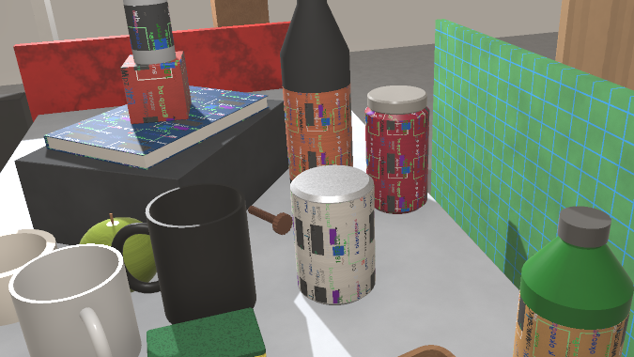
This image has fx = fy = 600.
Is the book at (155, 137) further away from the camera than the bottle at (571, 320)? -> yes
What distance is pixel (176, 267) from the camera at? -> 495 millimeters
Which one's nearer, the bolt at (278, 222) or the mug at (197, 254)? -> the mug
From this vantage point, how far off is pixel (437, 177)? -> 1353 millimeters
